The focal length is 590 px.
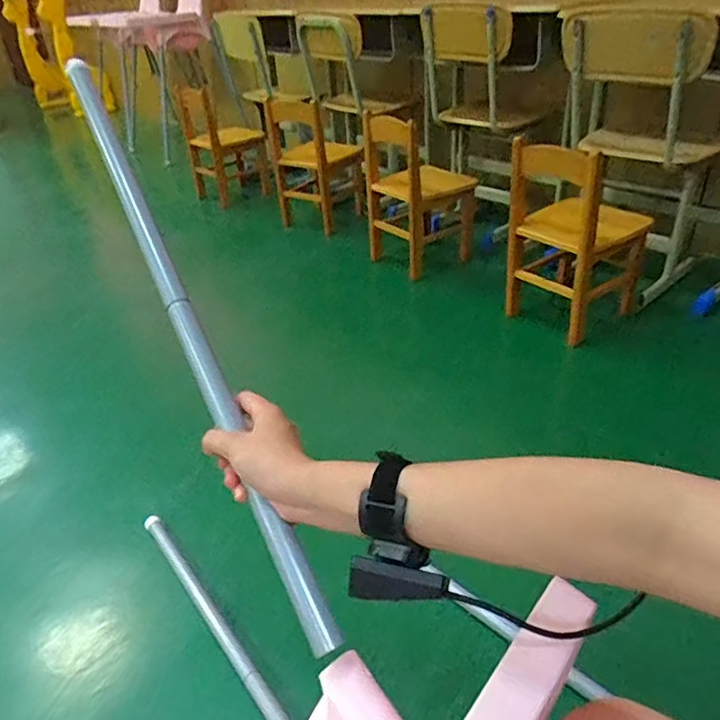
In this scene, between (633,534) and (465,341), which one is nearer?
(633,534)

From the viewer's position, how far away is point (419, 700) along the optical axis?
87.5cm

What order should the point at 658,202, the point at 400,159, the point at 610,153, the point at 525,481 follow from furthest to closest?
the point at 400,159 > the point at 658,202 > the point at 610,153 > the point at 525,481

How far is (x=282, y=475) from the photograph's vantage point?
0.447 metres

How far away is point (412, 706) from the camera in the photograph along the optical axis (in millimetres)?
871

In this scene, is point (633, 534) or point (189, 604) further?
point (189, 604)

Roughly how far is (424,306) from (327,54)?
117.1 centimetres

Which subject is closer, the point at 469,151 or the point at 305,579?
the point at 305,579

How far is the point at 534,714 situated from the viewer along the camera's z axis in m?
0.418

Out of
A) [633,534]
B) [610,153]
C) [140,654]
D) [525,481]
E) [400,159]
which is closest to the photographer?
[633,534]

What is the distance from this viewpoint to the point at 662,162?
1.682 meters

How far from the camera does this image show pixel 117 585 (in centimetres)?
103.0

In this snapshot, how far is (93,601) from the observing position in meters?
0.990

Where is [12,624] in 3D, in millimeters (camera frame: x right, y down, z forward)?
(-616, 469, 1046)

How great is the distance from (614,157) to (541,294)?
1.510ft

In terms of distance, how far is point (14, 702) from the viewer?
35.00 inches

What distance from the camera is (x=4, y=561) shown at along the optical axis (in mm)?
1200

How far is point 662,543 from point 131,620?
89.5 cm

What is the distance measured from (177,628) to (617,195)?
5.902 ft

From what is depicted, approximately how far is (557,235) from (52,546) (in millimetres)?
1473

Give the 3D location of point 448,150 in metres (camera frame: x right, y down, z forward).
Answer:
(0.372, -0.878, 2.469)

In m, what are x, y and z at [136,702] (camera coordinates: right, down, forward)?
(-0.328, 0.503, 0.867)

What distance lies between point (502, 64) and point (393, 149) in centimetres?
46.8
